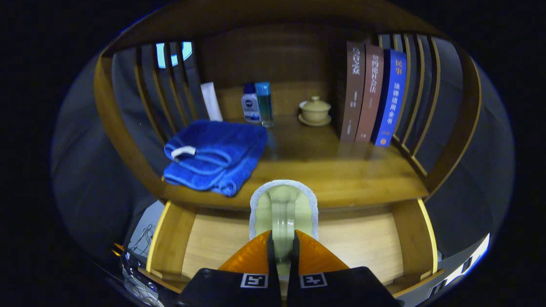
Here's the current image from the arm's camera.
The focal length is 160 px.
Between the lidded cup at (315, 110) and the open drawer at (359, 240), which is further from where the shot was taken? The lidded cup, by depth.
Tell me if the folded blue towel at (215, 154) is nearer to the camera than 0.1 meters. no
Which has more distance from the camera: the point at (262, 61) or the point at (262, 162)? the point at (262, 61)
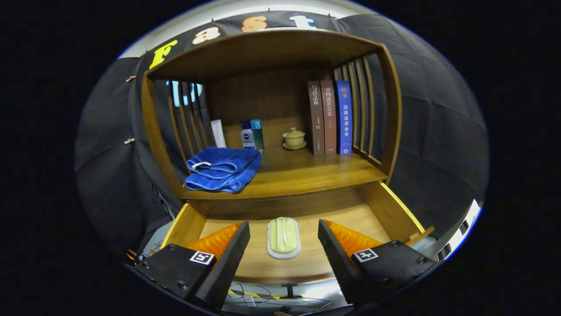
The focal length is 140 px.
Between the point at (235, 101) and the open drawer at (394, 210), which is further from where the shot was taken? The point at (235, 101), by depth.
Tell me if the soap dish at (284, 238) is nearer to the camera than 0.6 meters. yes
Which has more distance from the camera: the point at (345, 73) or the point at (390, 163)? the point at (345, 73)
